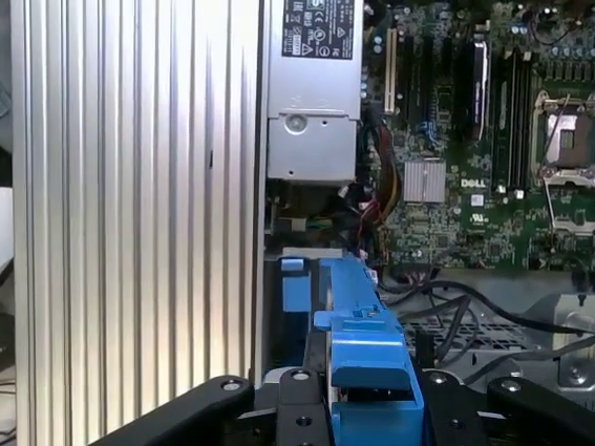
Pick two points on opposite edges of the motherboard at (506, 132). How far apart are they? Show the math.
True span ≈ 29.0 cm
Opposite edges: (503, 269), (509, 1)
Span in the image = √((509 − 503)² + (269 − 1)²) = 268 px
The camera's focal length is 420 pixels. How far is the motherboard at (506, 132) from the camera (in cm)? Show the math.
Depth = focal length × true span / span in the image = 420 × 29.0 / 268 = 45.4 cm
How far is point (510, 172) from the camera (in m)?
0.45
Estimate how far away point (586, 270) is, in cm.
46.4
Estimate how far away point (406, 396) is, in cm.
10.3
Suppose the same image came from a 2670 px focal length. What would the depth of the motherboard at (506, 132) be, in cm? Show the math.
Depth = focal length × true span / span in the image = 2670 × 29.0 / 268 = 288.9 cm
